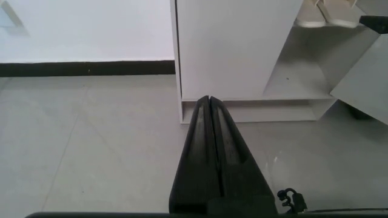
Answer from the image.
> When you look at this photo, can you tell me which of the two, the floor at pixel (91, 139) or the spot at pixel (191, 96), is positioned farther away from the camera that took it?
The floor at pixel (91, 139)
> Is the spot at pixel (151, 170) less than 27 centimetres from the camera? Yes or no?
No
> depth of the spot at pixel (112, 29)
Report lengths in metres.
Approximately 0.665 metres
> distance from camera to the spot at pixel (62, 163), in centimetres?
Approximately 60.1 centimetres
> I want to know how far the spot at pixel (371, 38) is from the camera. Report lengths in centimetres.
Approximately 45.2 centimetres
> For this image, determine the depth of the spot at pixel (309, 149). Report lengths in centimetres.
Approximately 64.7 centimetres
